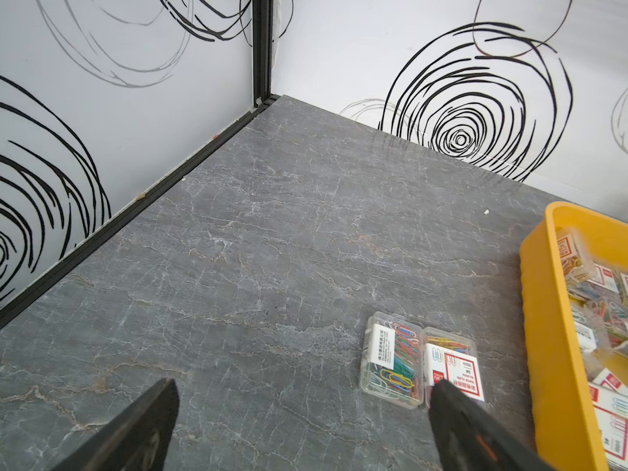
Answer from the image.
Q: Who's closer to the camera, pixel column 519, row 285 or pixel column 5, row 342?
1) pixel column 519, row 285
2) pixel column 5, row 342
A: 2) pixel column 5, row 342
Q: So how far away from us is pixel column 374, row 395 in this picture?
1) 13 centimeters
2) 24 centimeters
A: 2) 24 centimeters
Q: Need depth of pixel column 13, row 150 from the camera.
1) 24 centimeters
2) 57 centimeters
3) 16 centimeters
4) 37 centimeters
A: 1) 24 centimeters
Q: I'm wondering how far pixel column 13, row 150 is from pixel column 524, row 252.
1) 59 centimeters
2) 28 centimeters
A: 1) 59 centimeters
